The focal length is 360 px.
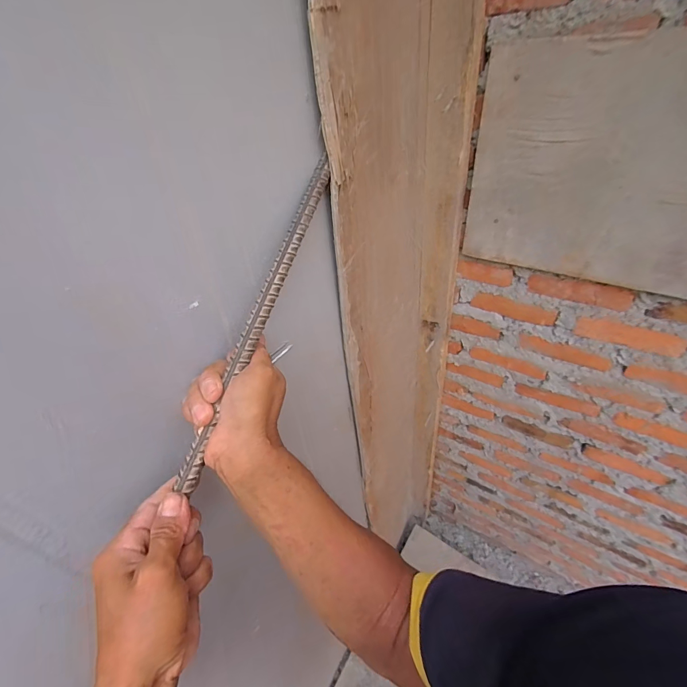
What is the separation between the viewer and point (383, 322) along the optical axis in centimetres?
62.6

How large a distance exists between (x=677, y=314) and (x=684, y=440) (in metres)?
0.261

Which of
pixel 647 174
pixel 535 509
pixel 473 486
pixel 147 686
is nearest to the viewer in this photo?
pixel 147 686

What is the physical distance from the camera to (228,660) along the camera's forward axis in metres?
0.977

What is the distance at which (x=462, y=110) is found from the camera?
496 millimetres

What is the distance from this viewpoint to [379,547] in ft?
1.046

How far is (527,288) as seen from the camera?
0.634 meters

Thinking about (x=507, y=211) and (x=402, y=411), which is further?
(x=402, y=411)

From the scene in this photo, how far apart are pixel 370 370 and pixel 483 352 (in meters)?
0.296

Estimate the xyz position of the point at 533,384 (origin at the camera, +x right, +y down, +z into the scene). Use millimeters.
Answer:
(391, 84, 746)

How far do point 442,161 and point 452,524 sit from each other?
1.158 m

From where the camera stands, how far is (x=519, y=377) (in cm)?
75.7

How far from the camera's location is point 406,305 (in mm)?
696

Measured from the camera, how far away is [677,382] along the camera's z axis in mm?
577

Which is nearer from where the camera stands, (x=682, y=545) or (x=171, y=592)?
(x=171, y=592)

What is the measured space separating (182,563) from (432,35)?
2.084ft

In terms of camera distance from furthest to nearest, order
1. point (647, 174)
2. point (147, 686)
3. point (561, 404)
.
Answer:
point (561, 404)
point (647, 174)
point (147, 686)

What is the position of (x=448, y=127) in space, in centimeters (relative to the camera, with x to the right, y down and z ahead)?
(15.0, -30.9, 51.8)

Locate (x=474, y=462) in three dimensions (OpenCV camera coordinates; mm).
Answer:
(360, 327, 996)

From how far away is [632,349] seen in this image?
58.9cm

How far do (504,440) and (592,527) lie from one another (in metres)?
0.299

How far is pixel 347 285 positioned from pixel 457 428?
0.641 metres

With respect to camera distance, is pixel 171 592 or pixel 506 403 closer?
pixel 171 592
